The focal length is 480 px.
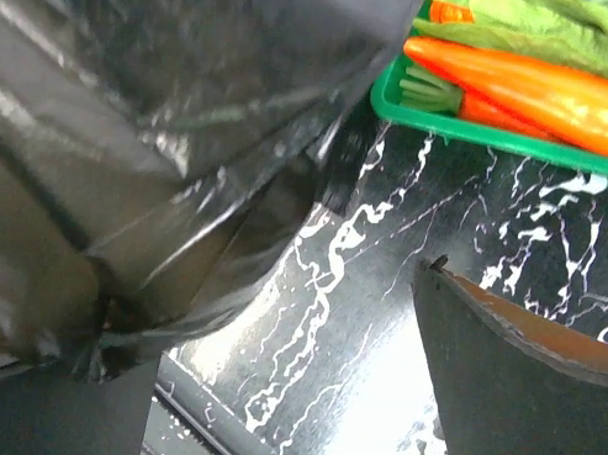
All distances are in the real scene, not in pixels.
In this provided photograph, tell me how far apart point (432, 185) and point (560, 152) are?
0.364ft

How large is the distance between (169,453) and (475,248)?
0.349m

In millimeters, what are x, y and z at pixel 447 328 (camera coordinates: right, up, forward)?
(34, -24, 117)

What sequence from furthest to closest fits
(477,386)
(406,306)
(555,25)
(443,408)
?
1. (406,306)
2. (555,25)
3. (443,408)
4. (477,386)

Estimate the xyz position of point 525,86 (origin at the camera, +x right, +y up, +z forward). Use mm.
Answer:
(154, 97, 330)

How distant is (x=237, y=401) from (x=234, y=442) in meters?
0.040

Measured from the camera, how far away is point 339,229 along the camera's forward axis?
0.441 meters

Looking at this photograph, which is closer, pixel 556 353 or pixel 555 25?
pixel 556 353

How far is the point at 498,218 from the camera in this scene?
39.7 cm

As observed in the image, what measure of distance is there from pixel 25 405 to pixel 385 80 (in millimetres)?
354

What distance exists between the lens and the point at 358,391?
1.388 ft

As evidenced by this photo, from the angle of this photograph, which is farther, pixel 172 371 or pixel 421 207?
pixel 172 371

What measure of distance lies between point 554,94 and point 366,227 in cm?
18.2

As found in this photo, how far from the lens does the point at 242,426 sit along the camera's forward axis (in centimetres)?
45.9

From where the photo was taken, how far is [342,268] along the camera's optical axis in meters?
0.437

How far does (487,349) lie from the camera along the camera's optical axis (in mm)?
92

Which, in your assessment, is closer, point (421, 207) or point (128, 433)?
point (128, 433)

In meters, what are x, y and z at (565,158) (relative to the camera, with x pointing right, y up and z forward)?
(0.179, 0.047, 0.328)

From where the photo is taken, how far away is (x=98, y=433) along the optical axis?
9.3 centimetres

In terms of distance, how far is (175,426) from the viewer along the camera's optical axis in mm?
478

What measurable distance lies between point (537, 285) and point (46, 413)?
15.05 inches

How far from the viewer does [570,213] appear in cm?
38.0

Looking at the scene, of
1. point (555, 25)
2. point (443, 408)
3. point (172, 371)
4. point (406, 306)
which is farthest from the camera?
point (172, 371)
